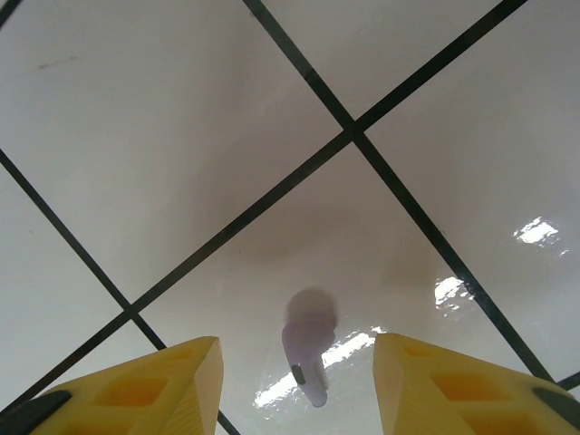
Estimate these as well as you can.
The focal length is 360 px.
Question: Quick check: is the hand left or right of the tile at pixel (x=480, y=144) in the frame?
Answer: left

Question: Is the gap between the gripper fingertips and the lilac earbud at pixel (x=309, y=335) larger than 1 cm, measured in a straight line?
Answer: yes

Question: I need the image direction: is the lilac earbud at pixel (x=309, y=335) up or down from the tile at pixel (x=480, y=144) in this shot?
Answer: down

